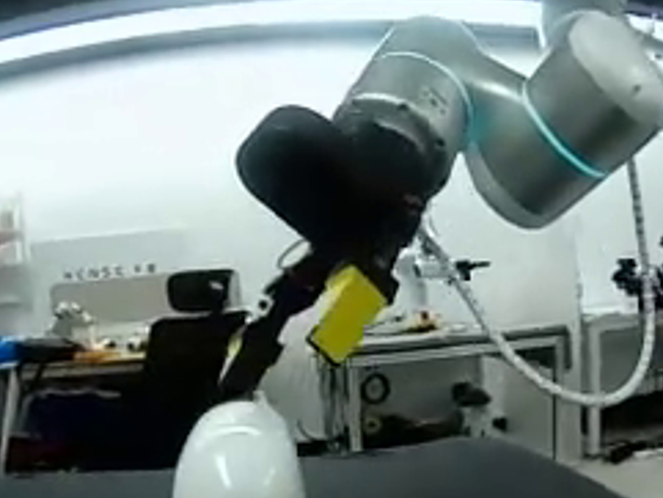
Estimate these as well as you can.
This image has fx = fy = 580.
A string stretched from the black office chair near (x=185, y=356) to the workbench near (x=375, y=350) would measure 73 cm.
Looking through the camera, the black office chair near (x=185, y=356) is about 203 cm away.
